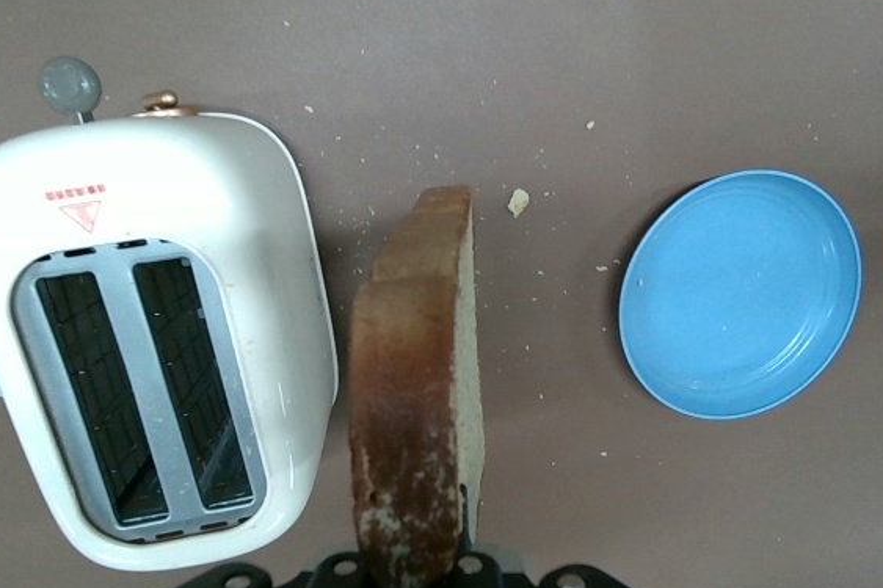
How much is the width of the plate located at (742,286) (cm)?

19.8

